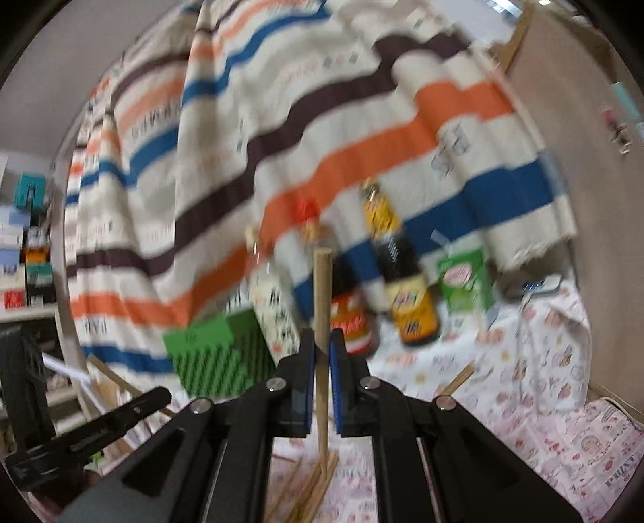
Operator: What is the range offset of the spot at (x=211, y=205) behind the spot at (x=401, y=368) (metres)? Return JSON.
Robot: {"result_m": 0.123}
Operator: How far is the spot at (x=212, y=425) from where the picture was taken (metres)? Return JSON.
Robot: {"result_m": 0.062}
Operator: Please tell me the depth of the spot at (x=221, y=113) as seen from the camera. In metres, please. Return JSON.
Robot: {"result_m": 0.430}
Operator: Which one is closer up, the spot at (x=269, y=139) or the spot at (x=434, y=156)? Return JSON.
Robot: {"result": "spot at (x=434, y=156)"}
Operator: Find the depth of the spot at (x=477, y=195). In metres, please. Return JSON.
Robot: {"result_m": 0.244}
